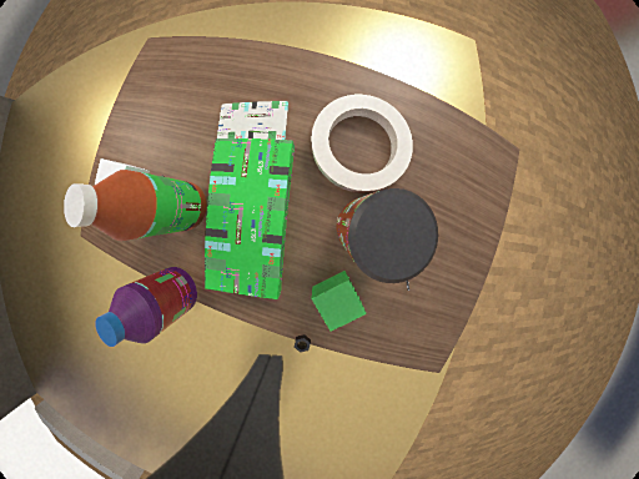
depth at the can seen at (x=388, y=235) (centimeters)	15.7
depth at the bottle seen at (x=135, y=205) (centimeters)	15.1
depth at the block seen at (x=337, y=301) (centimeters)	24.4
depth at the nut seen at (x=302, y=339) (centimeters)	28.4
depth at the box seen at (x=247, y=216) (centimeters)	25.2
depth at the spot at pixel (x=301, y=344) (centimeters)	29.6
